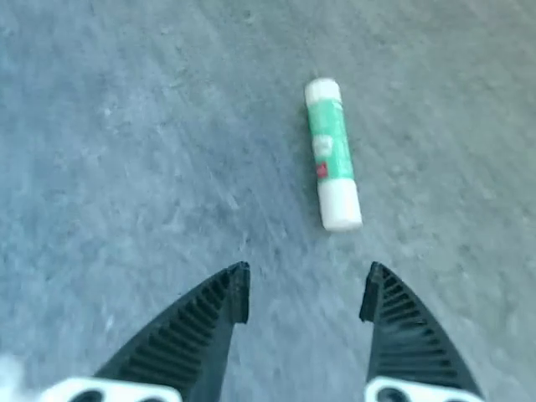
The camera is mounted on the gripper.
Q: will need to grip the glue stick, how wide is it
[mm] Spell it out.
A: nineteen millimetres
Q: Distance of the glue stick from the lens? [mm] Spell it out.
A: two hundred two millimetres
